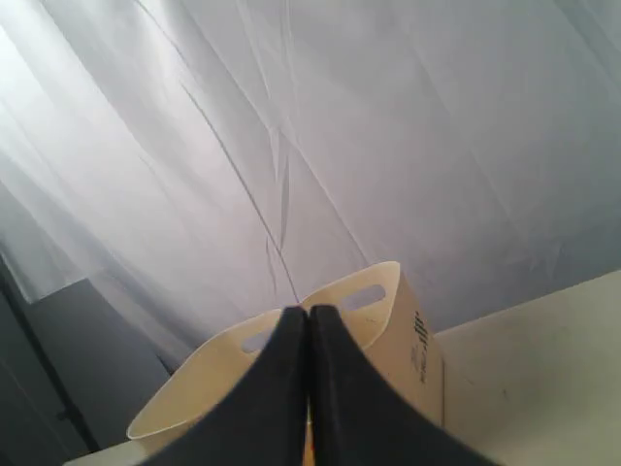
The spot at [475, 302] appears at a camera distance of 83.2 cm.
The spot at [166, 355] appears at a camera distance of 120.3 cm.
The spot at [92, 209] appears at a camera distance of 101.6 cm.
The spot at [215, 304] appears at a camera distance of 100.3 cm.
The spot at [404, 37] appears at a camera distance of 72.5 cm.
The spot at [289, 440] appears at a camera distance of 6.4 cm.
